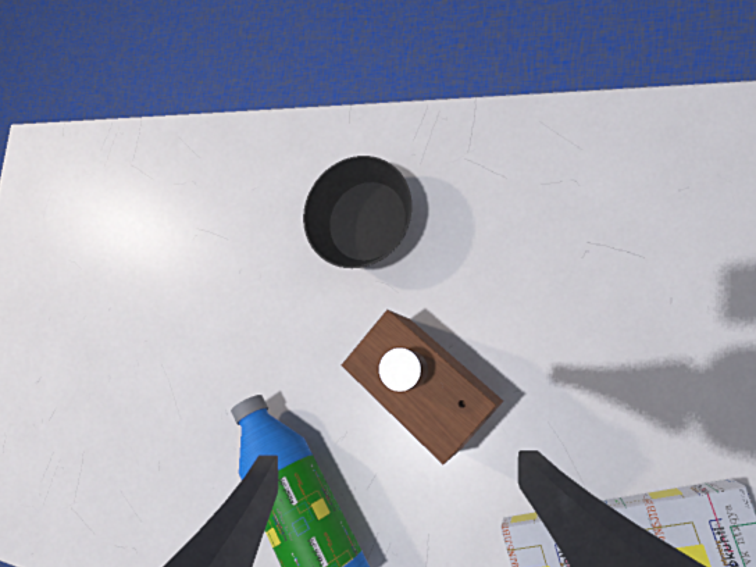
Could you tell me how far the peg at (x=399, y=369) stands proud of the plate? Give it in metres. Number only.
0.025
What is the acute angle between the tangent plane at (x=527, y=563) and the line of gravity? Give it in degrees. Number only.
90
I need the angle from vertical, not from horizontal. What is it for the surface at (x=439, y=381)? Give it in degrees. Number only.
90
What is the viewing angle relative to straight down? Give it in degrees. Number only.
21
